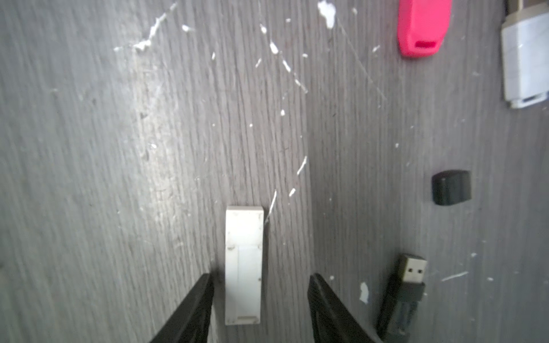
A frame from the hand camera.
Using screen coordinates where y increases downward, is the dy needed to move a cursor from the small rounded black cap located at [451, 187] to the short black USB drive positive or negative?

positive

A puck slides from the short black USB drive horizontally toward the right border of the image. Will it go over the image's central vertical line?

no

If you cut the photo in half but wanted to keep the short black USB drive, which half would you keep, right or left?

right

